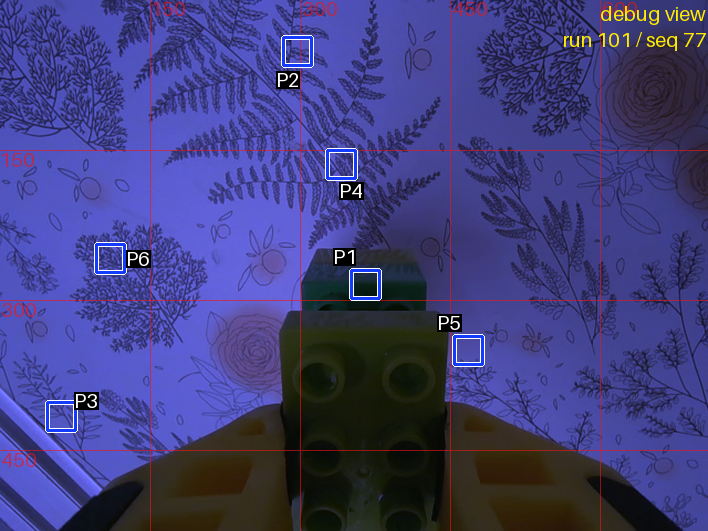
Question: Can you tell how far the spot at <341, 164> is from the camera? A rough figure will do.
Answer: 174 millimetres

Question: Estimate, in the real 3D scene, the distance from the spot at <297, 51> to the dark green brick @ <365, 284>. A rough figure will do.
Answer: 106 millimetres

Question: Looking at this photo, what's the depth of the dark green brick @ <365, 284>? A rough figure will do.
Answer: 108 millimetres

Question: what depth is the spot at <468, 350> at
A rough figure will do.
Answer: 194 millimetres

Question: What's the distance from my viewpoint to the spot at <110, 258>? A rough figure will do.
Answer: 186 millimetres

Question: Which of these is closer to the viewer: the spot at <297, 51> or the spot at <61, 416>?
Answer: the spot at <297, 51>

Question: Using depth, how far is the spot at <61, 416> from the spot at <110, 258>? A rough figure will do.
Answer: 88 millimetres

